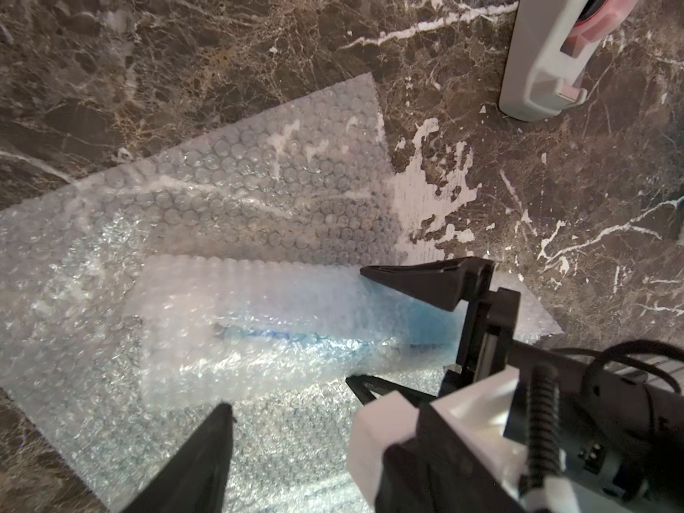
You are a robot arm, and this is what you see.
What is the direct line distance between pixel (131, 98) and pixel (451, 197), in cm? 25.5 cm.
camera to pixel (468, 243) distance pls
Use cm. 29.6 cm.
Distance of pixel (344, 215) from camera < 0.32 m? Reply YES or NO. YES.
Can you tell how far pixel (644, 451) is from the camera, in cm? 13.5 cm.
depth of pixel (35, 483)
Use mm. 192 mm.
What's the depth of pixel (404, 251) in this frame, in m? 0.268 m.
